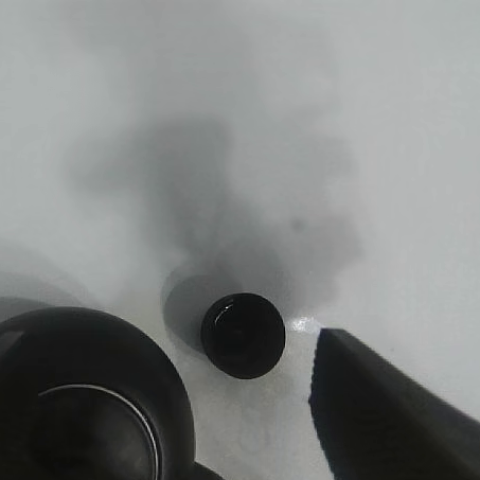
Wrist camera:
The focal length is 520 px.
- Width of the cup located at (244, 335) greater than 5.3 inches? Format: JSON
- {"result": false}
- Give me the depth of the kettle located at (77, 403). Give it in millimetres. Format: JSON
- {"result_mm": 242}
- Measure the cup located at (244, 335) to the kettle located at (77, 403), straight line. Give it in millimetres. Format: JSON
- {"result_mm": 141}
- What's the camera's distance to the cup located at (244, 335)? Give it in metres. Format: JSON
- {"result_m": 0.349}
